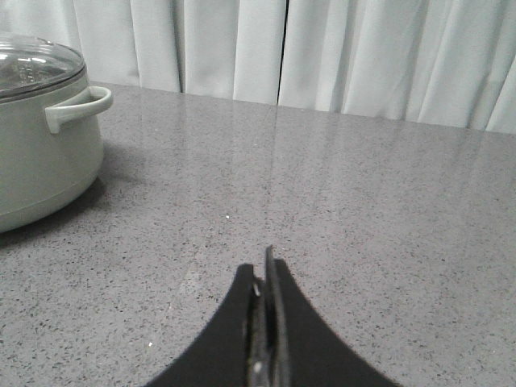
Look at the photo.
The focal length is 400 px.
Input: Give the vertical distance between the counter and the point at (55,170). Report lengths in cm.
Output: 6.2
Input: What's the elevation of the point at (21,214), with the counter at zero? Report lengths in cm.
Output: 3.0
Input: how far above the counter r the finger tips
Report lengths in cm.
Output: 16.3
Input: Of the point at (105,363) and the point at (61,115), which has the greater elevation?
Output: point at (61,115)
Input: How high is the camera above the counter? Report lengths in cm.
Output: 24.7
